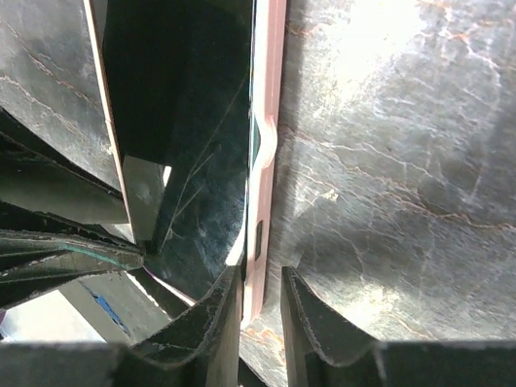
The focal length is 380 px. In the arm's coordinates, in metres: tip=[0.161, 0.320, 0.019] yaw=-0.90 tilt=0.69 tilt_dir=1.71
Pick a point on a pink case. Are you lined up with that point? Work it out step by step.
Pink case: at (263, 51)
Going straight down, the gripper lands at: (267, 269)
Error right in the picture ≈ 0.006 m
Error up in the picture ≈ 0.082 m
Picture right, in the arm's axes = (cos(yaw), sin(yaw)) = (cos(-0.90), sin(-0.90)) = (0.622, -0.783)
Picture up, in the arm's axes = (-sin(yaw), cos(yaw)) = (0.783, 0.622)
Move = error right * picture right + error up * picture up = 0.006 * (0.622, -0.783) + 0.082 * (0.783, 0.622) = (0.068, 0.046) m
New position = tip + move = (0.161, 0.320) + (0.068, 0.046) = (0.229, 0.366) m
Length of the move = sqrt(0.068^2 + 0.046^2) = 0.082 m
Lined up (within 0.02 m)? 0.082 >= 0.02, so no
